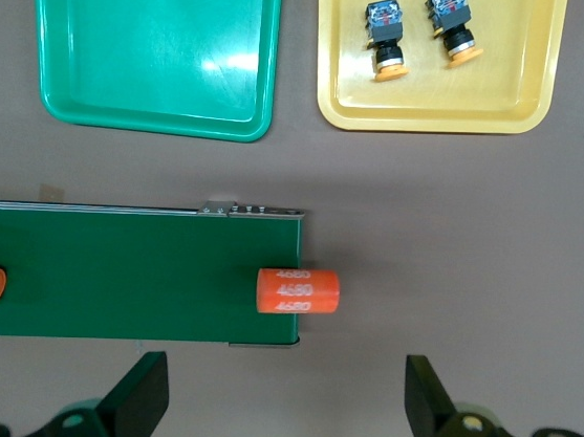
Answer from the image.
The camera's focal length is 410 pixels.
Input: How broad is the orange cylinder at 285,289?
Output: I'd say 1.8 inches.
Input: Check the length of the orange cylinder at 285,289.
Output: 3.4 inches or so.
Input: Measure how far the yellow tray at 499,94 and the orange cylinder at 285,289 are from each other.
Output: Roughly 13.2 inches.
